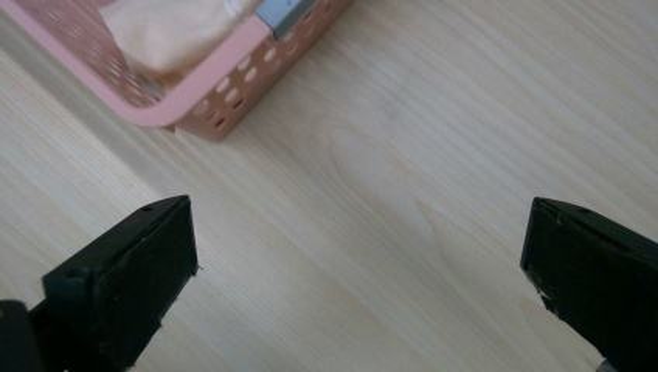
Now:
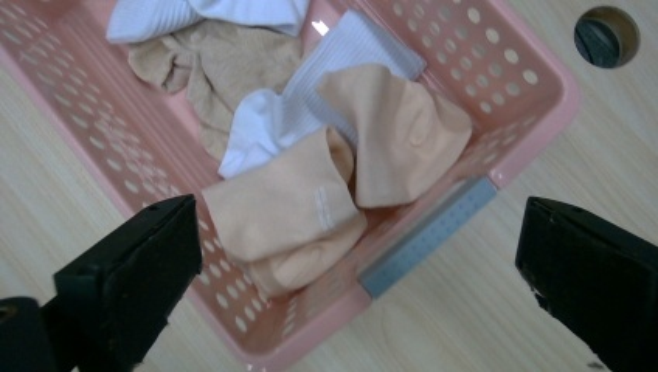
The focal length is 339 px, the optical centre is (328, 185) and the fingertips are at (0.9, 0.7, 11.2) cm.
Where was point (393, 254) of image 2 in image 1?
out of view
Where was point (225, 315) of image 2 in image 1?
[118, 88]
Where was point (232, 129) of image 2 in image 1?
out of view
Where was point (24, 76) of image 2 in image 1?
out of view
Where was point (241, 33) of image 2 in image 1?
out of view
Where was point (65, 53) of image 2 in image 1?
out of view
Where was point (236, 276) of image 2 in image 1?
[145, 84]
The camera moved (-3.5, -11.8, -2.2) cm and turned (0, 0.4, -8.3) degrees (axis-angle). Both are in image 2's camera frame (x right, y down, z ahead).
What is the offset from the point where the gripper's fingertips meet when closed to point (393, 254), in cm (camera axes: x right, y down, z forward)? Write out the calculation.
Same point in image 1: out of view, so can't triangulate
Estimated depth: about 15.8 cm
Right of the camera = (x - centre x) * depth / focal length = (393 - 328) * 15.8 / 339 = 3.0 cm
Down from the camera = (y - centre y) * depth / focal length = (254 - 185) * 15.8 / 339 = 3.2 cm
Offset = (right, down, depth) - fingertips = (3.0, 3.2, 15.8) - (0.9, 0.7, 11.2) = (2.1, 2.5, 4.6) cm
Is that point where the fingertips would close? no
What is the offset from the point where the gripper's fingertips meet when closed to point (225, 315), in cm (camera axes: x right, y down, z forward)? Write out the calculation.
Same point in image 1: (118, 88)
Lens distortion: small
Without the rotation = (118, 88) rotated by (0, -0.4, 8.3) degrees = (131, 58)
Shift in y = 58 - 315 = -257 px
Pixels from centre = 58 - 185 = -127 px
Depth = (focal length * move down - pixels from centre * move ahead) / shift = (339 * (-11.8) - (-127) * (-2.2)) / (-257) = (-4000.2 - 279.4) / (-257) = -4279.6 / (-257) = 16.7 cm
Right of the camera = (x - centre x) * depth / focal length = (225 - 328) * 16.7 / 339 = -5.1 cm
Down from the camera = (y - centre y) * depth / focal length = (315 - 185) * 16.7 / 339 = 6.4 cm
Offset = (right, down, depth) - fingertips = (-5.1, 6.4, 16.7) - (0.9, 0.7, 11.2) = (-6.0, 5.7, 5.5) cm
Is that point where the fingertips would close? no
